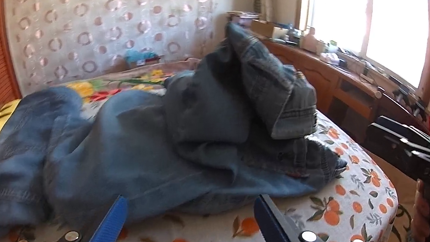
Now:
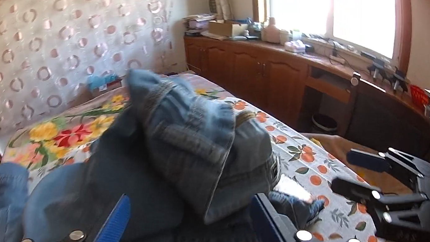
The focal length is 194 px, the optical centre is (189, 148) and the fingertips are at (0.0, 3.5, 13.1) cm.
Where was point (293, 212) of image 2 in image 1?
[325, 157]
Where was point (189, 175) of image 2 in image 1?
[267, 94]
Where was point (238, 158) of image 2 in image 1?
[294, 99]
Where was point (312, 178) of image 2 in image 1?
[336, 149]
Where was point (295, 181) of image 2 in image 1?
[324, 143]
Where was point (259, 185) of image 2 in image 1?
[305, 124]
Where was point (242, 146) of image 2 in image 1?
[298, 91]
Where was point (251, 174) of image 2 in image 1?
[301, 113]
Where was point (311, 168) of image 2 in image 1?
[336, 142]
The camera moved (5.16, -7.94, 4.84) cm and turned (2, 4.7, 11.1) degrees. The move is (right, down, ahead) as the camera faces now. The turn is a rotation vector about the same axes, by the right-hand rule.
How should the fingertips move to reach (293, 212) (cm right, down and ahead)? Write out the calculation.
Same point in image 1: (325, 157)
Lens distortion: too large to triangulate
Estimated depth ~ 16.7 cm
Right of the camera ~ 10.5 cm
Down from the camera ~ 6.4 cm
From the fingertips = (right, down, depth) - fingertips = (10.5, 6.4, 16.7) - (0.0, 3.5, 13.1) = (10.5, 2.9, 3.6) cm
Would closing now pinch that exact spot? no
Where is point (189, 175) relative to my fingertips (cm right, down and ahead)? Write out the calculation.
Same point in image 1: (267, 94)
Lens distortion: too large to triangulate
Estimated depth ~ 13.3 cm
Right of the camera = (x - centre x) * depth / focal length = (189 - 189) * 13.3 / 194 = 0.0 cm
Down from the camera = (y - centre y) * depth / focal length = (175 - 148) * 13.3 / 194 = 1.9 cm
From the fingertips = (right, down, depth) - fingertips = (0.0, 1.9, 13.3) - (0.0, 3.5, 13.1) = (0.0, -1.6, 0.2) cm
Would closing now pinch that exact spot? maybe
